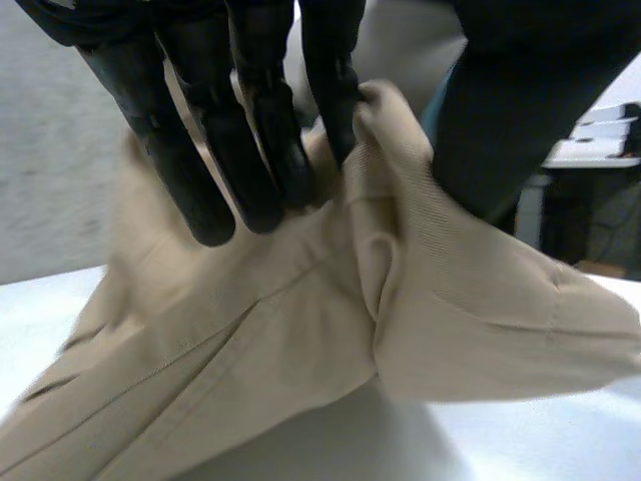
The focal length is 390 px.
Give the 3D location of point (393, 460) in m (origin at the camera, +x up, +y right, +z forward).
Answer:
(-0.127, 0.042, 0.228)

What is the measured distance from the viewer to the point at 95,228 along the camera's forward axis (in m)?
0.684

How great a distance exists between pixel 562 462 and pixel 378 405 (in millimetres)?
113

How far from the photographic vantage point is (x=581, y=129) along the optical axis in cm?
162.2

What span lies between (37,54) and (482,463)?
30.04 inches

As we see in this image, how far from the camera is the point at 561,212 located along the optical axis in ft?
5.329

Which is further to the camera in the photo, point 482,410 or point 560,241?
point 560,241

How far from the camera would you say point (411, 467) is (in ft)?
0.730

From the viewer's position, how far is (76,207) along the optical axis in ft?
2.157

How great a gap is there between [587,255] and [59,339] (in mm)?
2231

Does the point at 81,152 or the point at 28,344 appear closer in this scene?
the point at 28,344

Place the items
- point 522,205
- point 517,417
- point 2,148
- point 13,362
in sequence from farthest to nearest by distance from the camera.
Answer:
point 522,205, point 2,148, point 13,362, point 517,417

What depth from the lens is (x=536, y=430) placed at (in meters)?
0.245

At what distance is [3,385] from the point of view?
31.1 centimetres

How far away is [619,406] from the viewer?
266 millimetres

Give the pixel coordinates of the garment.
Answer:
[381,252]

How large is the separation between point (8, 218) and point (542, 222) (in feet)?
5.330

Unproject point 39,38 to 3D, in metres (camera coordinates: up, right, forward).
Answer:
(0.312, -0.428, 0.592)
